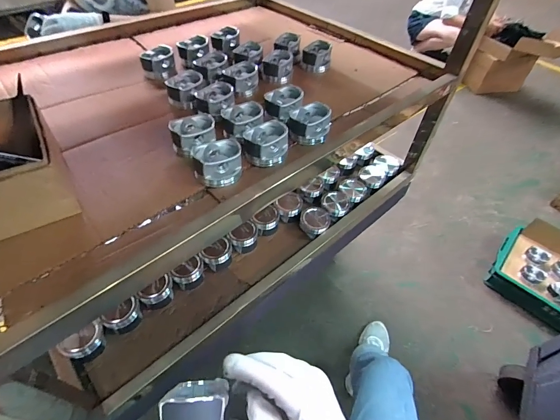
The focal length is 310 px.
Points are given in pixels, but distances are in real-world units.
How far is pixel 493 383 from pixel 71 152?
1.398 metres

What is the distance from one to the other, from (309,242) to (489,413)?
3.036 ft

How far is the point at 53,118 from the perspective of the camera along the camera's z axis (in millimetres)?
624

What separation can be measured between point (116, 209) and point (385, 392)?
58.3 cm

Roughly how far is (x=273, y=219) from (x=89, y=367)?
49.1 centimetres

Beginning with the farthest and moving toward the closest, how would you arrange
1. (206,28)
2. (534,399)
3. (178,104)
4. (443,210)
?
(443,210), (206,28), (534,399), (178,104)

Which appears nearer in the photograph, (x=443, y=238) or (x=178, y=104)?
(x=178, y=104)

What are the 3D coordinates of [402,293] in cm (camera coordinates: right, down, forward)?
(54.3, 37.0, 138.3)

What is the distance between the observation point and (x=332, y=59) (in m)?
0.804

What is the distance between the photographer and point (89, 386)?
589 mm

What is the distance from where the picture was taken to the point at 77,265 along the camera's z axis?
1.319 ft

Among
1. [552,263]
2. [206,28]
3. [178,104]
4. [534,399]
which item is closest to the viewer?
[178,104]

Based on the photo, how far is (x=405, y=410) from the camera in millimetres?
582

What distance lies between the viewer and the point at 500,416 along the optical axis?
3.422 feet

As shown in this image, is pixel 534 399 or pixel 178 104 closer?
pixel 178 104

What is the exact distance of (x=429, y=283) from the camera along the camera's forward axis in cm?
136.3

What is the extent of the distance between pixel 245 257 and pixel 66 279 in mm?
414

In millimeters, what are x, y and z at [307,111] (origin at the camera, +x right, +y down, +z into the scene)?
(52, -183, 584)

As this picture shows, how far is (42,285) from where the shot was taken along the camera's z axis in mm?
386

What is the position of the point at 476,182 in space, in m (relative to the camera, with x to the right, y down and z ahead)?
(1.034, -0.146, 1.652)

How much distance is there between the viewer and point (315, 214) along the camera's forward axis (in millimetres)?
839

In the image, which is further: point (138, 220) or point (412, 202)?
point (412, 202)

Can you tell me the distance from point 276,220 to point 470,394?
38.73 inches
